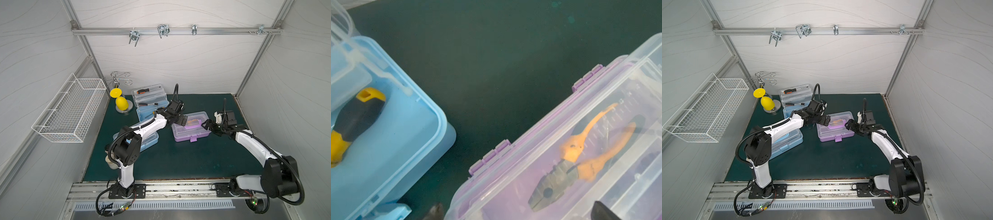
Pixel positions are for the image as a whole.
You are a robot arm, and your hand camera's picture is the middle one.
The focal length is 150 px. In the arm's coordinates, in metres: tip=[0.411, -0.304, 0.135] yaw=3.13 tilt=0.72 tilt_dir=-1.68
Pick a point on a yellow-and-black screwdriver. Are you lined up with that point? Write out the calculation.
Yellow-and-black screwdriver: at (346, 129)
Going straight down, the gripper lands at: (510, 188)
Gap right in the picture ≈ -0.209 m
Gap up in the picture ≈ 0.072 m
Picture right, in the arm's axes = (cos(yaw), sin(yaw)) = (cos(3.13), sin(3.13)) = (-1.000, 0.012)
Picture up, in the arm's axes = (-sin(yaw), cos(yaw)) = (-0.012, -1.000)
Move = gap right · picture right + gap up · picture up = -0.209 · (-1.000, 0.012) + 0.072 · (-0.012, -1.000) = (0.208, -0.075) m
Target = tip + move = (0.411, -0.304) + (0.208, -0.075) = (0.619, -0.379) m
Distance to move = √(0.208² + (-0.075)²) = 0.221 m
Lined up (within 0.02 m)? 0.221 ≥ 0.02, so no
